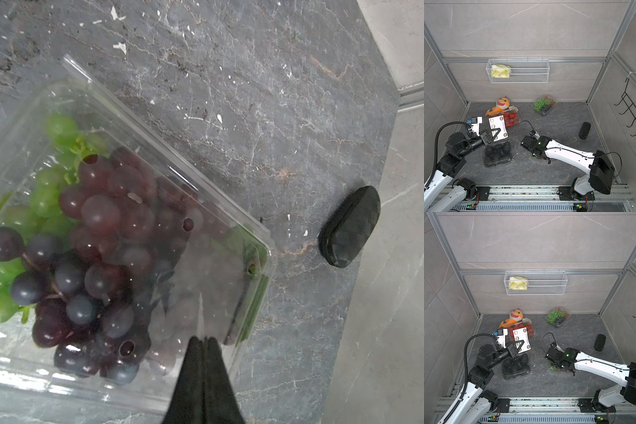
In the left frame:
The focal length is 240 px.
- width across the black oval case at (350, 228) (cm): 7
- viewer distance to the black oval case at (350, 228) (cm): 37
